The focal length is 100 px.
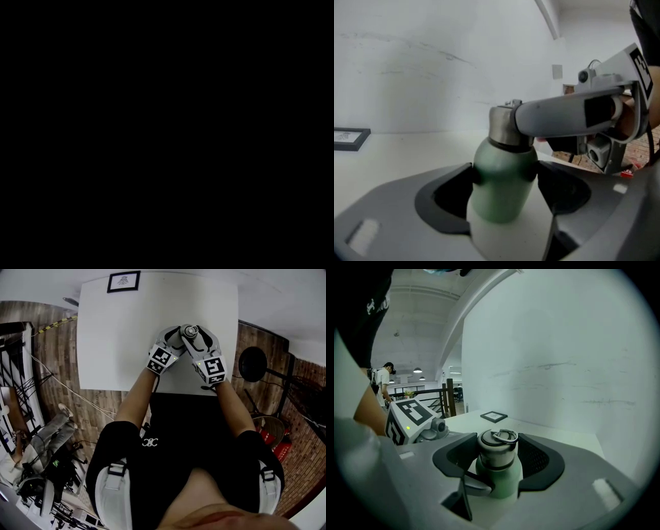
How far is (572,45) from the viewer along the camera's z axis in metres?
0.892

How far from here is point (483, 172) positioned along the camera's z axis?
0.328 ft

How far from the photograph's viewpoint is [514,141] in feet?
0.308

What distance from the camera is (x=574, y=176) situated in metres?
0.066

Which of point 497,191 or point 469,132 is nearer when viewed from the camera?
point 497,191

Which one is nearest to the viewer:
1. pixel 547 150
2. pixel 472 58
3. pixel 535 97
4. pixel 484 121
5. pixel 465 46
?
pixel 465 46

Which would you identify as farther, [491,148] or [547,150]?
[547,150]

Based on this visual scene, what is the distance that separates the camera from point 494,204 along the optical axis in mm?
108

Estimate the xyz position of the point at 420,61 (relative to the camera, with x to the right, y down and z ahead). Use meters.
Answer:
(-0.243, -0.205, 0.211)

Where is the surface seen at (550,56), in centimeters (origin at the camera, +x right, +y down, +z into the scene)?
(71.7, -97.0, 95.3)

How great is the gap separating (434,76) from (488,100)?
25.9cm

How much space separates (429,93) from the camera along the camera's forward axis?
27.1 centimetres

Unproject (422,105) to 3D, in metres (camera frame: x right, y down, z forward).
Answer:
(-0.245, -0.077, 0.268)

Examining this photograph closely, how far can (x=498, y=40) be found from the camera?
14.73 inches

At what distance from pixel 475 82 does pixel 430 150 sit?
0.311 m

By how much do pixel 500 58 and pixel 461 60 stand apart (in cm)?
23.2

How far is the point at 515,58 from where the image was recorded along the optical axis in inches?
19.85

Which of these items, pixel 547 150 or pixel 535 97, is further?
pixel 547 150

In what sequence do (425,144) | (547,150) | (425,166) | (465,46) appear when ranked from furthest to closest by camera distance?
(547,150) > (465,46) > (425,144) > (425,166)

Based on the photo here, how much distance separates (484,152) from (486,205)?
7.5 centimetres

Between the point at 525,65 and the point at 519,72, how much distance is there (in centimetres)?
10.7

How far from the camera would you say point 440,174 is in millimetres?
79

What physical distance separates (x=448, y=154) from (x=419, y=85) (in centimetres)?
23.1
